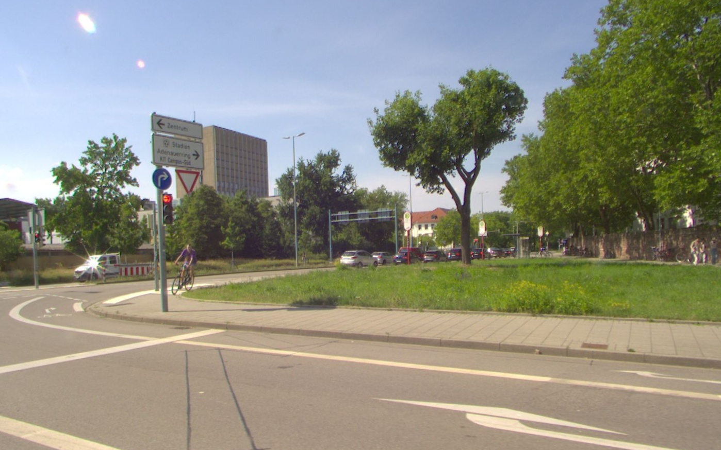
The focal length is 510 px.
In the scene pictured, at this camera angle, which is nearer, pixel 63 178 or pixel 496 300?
pixel 496 300

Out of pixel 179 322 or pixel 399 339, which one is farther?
pixel 179 322

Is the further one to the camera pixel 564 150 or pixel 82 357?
pixel 564 150

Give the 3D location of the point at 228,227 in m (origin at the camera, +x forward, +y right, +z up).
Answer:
(70.66, -18.81, -0.36)

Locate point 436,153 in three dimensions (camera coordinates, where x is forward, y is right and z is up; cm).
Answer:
(2728, 389, 358)

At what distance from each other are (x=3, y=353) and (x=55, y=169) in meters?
51.9

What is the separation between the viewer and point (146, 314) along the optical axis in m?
13.0

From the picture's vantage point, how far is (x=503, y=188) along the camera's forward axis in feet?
220

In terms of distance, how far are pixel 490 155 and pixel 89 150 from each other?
46940 millimetres

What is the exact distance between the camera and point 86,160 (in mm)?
56457

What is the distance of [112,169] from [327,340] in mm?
55396

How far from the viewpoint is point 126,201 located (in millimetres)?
55868

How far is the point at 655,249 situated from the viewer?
4084cm

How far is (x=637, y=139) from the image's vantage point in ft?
119

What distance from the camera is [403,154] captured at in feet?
92.3

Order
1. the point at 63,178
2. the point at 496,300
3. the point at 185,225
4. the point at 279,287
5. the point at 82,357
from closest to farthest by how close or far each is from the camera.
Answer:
the point at 82,357, the point at 496,300, the point at 279,287, the point at 63,178, the point at 185,225

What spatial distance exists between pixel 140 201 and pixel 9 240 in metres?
13.6

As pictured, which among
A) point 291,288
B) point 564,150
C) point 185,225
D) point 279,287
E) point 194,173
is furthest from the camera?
point 185,225

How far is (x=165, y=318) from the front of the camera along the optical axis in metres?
12.2

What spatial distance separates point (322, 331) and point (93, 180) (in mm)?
53480

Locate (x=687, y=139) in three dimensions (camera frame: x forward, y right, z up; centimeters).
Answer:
(3433, 2065, 516)

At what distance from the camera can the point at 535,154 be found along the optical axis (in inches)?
1982

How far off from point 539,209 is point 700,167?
23.9 m
